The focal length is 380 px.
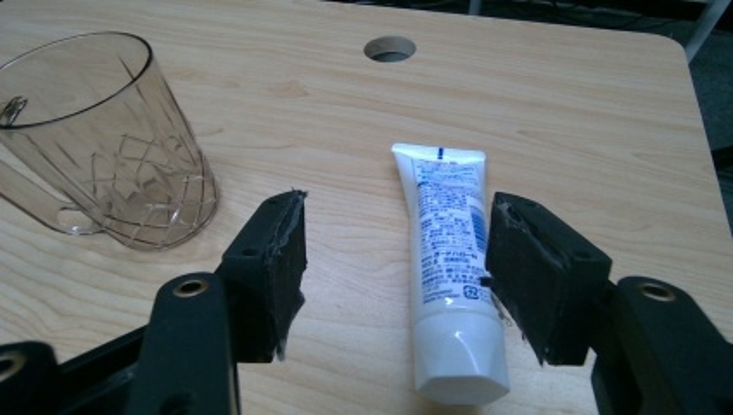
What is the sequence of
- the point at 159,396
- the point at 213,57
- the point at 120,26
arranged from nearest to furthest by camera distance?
the point at 159,396 → the point at 213,57 → the point at 120,26

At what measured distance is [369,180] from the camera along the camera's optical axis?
253 mm

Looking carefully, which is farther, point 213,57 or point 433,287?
point 213,57

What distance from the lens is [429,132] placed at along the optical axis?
27.9 centimetres

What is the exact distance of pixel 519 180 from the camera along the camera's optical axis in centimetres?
24.5

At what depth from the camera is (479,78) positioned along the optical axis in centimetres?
31.8

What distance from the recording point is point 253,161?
0.894ft

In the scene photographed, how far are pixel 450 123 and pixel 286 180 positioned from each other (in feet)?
0.424

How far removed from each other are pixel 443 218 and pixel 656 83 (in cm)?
24.6

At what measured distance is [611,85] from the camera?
0.986ft

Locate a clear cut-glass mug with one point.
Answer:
[121, 146]

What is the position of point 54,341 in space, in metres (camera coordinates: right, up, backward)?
(-0.165, -0.071, -0.197)

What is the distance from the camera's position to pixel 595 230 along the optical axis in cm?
21.7

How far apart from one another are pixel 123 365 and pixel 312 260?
156 millimetres

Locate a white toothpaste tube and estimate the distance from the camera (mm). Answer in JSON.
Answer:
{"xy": [445, 260], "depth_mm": 169}

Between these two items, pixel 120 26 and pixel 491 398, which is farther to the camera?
pixel 120 26

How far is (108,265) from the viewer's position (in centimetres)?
22.5

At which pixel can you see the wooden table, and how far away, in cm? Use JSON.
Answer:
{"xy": [560, 113], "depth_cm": 28.3}

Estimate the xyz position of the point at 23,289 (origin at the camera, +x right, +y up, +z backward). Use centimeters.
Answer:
(-20.0, -4.8, -21.8)

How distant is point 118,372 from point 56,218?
0.222m
